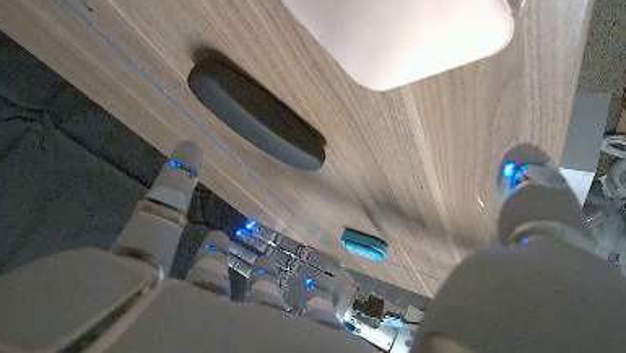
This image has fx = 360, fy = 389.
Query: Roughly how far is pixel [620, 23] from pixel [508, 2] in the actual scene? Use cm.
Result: distance from pixel [620, 23] to pixel [508, 2] is roughly 114.0 centimetres
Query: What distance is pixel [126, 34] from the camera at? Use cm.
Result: The distance between the camera and pixel [126, 34] comes out to 41.9 centimetres.
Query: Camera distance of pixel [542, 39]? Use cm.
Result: The camera sees pixel [542, 39] at a depth of 19.8 centimetres.
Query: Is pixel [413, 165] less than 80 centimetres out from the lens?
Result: Yes.
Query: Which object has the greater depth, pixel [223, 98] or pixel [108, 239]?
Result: Of pixel [223, 98] and pixel [108, 239], the more distant from the viewpoint is pixel [108, 239].
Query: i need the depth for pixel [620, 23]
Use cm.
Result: In this image, the depth of pixel [620, 23] is roughly 94.8 centimetres.
